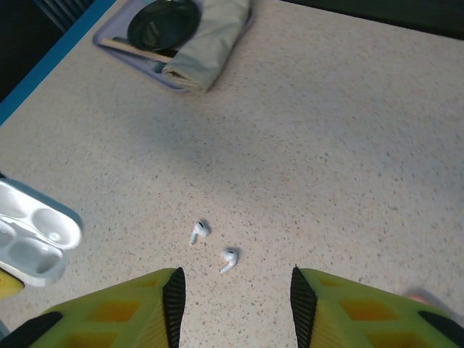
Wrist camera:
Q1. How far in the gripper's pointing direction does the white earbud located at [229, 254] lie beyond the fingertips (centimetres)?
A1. 21cm

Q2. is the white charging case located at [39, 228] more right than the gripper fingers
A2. no

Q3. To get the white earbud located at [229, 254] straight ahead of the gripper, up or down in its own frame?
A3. down

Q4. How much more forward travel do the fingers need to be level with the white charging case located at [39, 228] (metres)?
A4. 0.06m

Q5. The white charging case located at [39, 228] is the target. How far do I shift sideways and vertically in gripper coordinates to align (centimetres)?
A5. left by 11cm / down by 3cm

